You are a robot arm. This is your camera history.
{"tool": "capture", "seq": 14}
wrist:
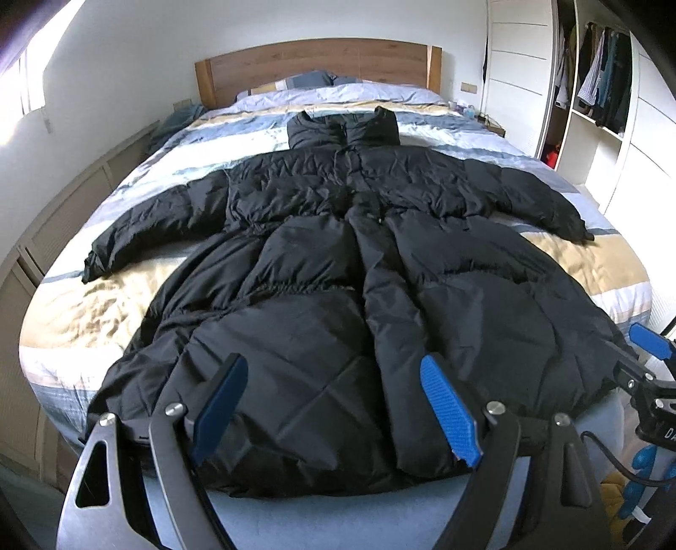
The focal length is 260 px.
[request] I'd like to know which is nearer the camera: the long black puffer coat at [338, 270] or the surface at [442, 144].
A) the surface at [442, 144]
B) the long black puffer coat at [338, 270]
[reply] B)
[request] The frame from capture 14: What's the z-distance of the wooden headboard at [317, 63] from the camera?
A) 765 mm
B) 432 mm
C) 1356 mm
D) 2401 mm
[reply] C)
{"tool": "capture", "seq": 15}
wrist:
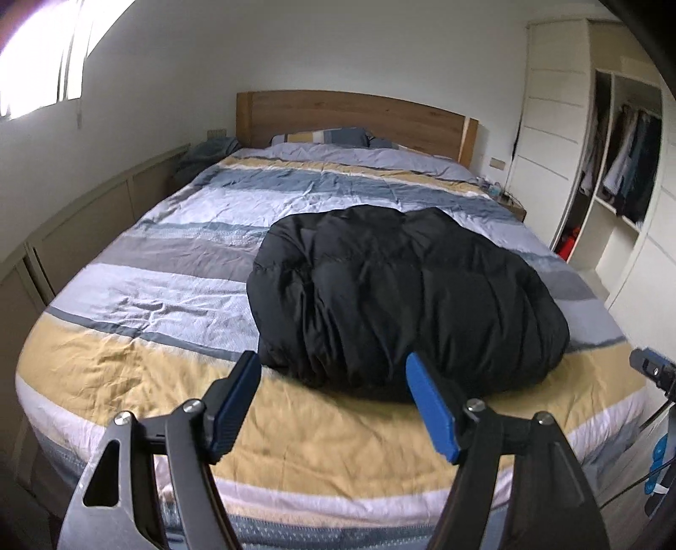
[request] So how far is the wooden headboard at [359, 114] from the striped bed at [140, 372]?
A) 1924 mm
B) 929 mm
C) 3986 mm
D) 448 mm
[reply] A)
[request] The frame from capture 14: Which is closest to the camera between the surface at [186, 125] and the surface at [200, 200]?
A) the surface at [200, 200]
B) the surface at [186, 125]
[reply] A)
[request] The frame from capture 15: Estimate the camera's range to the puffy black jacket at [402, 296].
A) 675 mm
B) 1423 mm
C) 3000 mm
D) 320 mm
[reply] D)
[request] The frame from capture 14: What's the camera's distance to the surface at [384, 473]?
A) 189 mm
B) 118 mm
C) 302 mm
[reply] B)
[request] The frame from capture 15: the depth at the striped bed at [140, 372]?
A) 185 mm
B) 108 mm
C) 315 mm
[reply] C)
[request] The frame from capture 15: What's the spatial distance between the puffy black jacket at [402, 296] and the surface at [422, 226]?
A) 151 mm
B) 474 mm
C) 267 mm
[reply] A)
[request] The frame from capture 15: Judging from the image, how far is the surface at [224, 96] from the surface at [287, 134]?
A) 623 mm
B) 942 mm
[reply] A)
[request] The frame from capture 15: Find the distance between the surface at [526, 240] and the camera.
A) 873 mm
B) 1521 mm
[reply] A)
